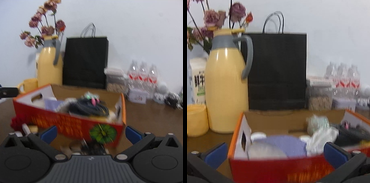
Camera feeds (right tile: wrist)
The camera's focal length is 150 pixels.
**What depth would a depth sensor at the camera report for the spot at (312, 76) in cm? Roughly is fine.**
69 centimetres

**Tell me which of the brown table at (192, 145) and the white crumpled wrapper at (321, 137) sits nearer to the lens.**
the white crumpled wrapper

**The red cardboard box at (277, 169) or the purple cloth at (287, 145), which one's closer?**
the red cardboard box

**please estimate depth for the spot at (260, 12)
In cm, please. Roughly is fine.**
62 centimetres

**What depth does the camera see the spot at (218, 81) at in cm? Roughly is fine.**
40 centimetres

